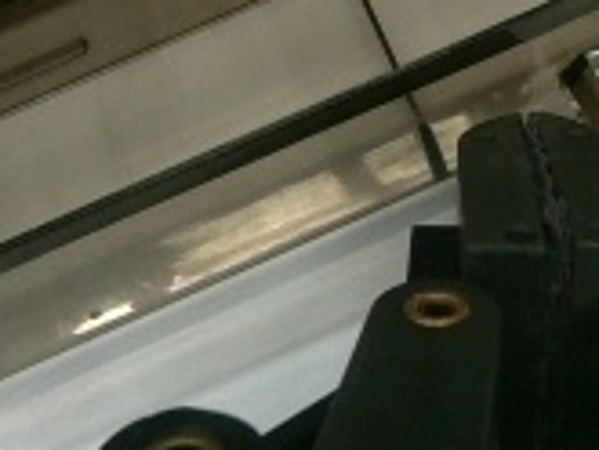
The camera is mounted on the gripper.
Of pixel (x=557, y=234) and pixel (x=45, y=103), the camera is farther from pixel (x=45, y=103).
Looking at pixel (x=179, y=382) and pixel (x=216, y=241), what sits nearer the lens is pixel (x=216, y=241).
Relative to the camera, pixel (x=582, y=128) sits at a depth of 86 mm.
